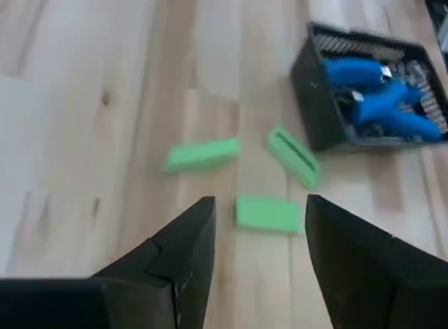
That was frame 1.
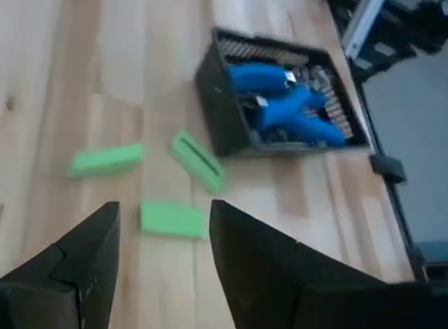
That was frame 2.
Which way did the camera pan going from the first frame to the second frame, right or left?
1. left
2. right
2
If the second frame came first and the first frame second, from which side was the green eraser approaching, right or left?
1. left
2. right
1
